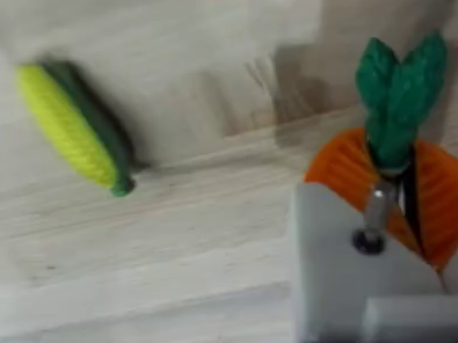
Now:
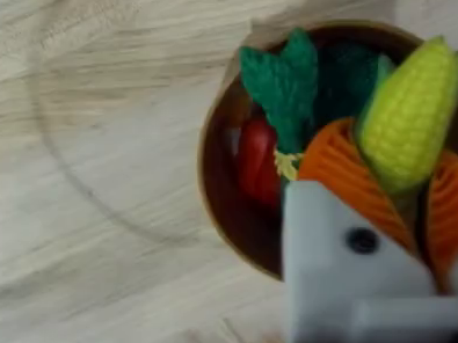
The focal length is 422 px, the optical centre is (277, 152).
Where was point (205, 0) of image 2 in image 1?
out of view
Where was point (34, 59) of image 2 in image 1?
out of view
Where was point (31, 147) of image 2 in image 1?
out of view
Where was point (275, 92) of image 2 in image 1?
moved
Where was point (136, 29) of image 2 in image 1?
out of view
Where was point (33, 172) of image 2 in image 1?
out of view
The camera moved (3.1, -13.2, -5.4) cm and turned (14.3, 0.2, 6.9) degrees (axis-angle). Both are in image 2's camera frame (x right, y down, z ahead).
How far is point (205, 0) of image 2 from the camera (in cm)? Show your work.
Same point in image 1: out of view, so can't triangulate
Estimated depth ≈ 30.0 cm
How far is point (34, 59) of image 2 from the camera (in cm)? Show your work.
Same point in image 1: out of view, so can't triangulate
Estimated depth ≈ 30.2 cm
